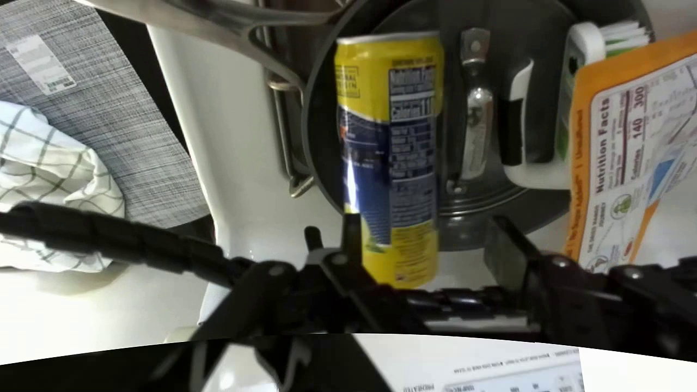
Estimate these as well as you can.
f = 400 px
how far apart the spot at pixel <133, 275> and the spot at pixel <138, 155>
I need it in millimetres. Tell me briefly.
Looks like 234 millimeters.
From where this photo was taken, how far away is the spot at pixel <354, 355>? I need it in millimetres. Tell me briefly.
The spot at pixel <354, 355> sits about 84 millimeters away.
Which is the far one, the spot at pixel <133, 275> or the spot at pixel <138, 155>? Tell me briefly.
I think the spot at pixel <133, 275>.
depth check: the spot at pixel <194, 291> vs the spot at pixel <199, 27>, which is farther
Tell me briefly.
the spot at pixel <194, 291>
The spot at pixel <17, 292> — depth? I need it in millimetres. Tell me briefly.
Maybe 645 millimeters.
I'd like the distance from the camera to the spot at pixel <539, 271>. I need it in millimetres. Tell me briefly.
Maybe 121 millimeters.
